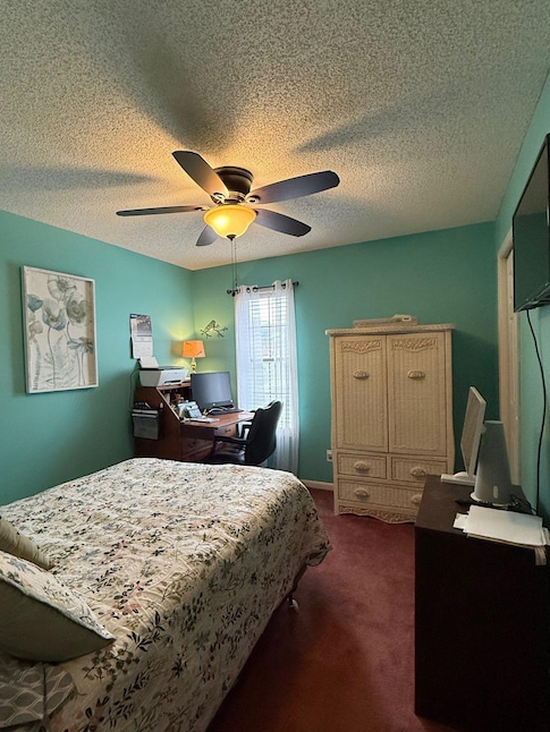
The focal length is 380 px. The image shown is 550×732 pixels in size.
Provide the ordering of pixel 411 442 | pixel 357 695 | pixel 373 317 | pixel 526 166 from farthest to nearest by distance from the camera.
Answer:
pixel 373 317 → pixel 411 442 → pixel 526 166 → pixel 357 695

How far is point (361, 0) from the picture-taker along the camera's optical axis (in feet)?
3.95

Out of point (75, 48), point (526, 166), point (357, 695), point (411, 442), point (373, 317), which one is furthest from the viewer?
point (373, 317)

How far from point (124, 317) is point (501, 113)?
310 cm

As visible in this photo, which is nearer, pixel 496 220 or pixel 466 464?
pixel 466 464

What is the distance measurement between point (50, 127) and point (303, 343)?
2.86 meters

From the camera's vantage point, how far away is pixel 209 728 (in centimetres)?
135

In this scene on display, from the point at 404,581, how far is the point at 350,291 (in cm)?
254

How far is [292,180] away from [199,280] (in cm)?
284

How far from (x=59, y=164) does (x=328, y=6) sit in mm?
1591

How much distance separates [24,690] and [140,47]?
1.86 meters

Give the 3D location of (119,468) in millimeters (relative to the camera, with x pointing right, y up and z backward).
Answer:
(-1047, -688, -2403)

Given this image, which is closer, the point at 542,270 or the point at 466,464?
the point at 542,270

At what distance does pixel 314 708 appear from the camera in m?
1.46

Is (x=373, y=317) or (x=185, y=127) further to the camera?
(x=373, y=317)

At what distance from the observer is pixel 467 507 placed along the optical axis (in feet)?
5.37

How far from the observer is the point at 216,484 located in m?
2.08

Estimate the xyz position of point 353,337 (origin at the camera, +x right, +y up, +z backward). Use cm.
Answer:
(64, 24, -327)

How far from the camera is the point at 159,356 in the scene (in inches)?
158

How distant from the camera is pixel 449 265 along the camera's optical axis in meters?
3.49

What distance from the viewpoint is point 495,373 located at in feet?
11.0

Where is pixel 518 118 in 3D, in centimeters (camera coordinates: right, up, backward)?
(112, 115, -188)

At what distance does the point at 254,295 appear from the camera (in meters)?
4.20
